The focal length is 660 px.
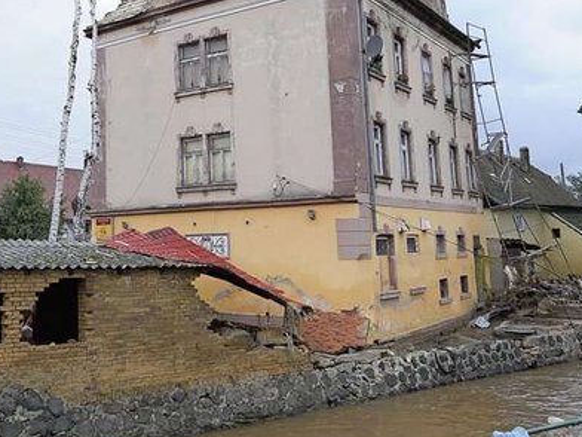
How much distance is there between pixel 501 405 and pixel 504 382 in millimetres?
2997

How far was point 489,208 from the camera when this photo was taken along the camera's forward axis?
29.7 metres

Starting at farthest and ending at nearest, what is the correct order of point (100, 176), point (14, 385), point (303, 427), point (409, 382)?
point (100, 176)
point (409, 382)
point (303, 427)
point (14, 385)

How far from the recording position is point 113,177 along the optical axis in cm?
2153

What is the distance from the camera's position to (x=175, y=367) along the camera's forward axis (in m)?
12.6

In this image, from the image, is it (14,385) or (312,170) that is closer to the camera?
(14,385)

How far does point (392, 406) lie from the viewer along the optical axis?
50.1ft

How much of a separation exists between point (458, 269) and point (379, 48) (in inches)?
334

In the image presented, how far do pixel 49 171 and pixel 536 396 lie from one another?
43647 mm

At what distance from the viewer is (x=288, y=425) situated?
13483 millimetres

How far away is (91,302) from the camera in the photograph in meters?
11.3

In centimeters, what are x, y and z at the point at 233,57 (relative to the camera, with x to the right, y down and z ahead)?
(-170, -482, 1941)

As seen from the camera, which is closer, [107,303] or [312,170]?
[107,303]

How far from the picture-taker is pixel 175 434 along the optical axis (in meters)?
12.3

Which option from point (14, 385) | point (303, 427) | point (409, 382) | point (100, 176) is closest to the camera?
point (14, 385)

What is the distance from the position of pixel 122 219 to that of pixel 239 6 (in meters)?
7.75

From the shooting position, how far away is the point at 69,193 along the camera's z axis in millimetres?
48618

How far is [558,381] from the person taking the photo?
732 inches

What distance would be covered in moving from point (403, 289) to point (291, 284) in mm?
3212

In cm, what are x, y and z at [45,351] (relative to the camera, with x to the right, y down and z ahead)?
(-402, 218, 1059)

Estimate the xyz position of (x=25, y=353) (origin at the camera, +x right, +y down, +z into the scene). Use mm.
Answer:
(-4243, 2165, 10317)

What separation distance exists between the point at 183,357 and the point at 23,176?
2845 centimetres
